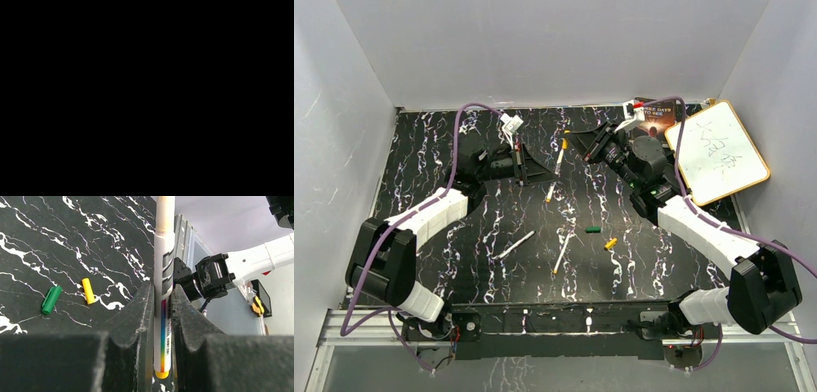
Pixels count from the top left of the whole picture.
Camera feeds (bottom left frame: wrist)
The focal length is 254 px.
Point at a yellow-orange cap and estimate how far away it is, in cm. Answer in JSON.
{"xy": [89, 290], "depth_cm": 40.4}
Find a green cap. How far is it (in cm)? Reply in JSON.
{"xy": [51, 299], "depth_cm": 34.6}
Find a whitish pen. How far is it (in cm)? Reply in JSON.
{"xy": [163, 232], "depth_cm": 11.6}
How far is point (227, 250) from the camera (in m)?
0.89
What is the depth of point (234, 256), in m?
0.52
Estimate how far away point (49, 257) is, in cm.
38.2
